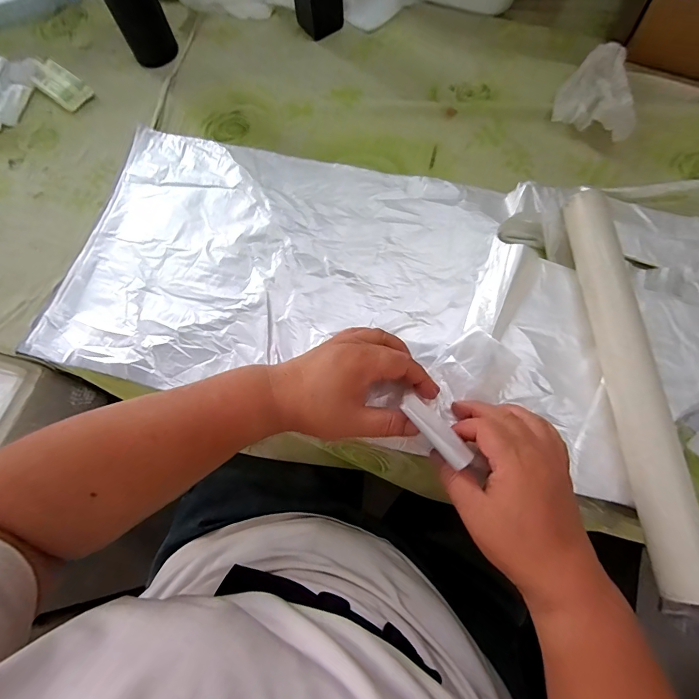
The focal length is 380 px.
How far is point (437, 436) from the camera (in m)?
0.29
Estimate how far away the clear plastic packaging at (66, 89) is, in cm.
54.4
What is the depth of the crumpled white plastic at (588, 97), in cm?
47.2
